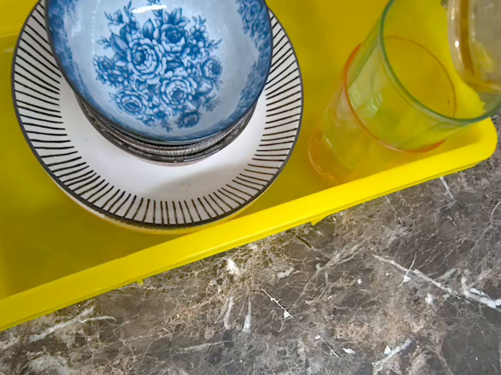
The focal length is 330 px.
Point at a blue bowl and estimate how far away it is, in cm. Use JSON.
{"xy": [160, 30], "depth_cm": 21.7}
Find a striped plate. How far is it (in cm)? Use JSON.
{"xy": [140, 192], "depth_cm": 23.7}
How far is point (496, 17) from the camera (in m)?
0.14
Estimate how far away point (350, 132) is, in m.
0.22
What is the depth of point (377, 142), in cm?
21.2
